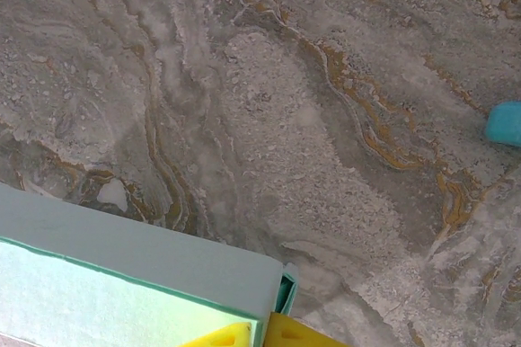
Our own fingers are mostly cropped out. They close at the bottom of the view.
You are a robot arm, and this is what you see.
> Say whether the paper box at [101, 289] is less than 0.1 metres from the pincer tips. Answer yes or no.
Yes.
